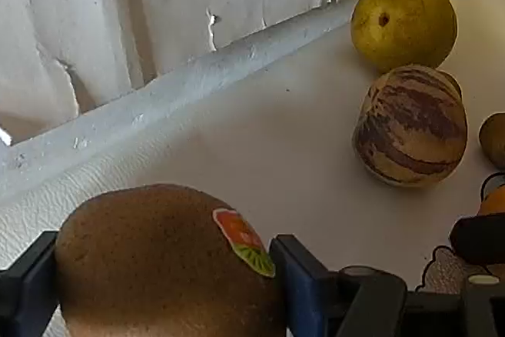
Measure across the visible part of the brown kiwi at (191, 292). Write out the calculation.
Physical size ≈ 5.0 cm
Endpoints: (57, 297), (280, 289)
Apparent size = √((280 − 57)² + (297 − 289)²) = 223 px
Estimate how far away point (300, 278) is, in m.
0.114
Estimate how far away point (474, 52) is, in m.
0.329
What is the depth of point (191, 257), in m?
0.119
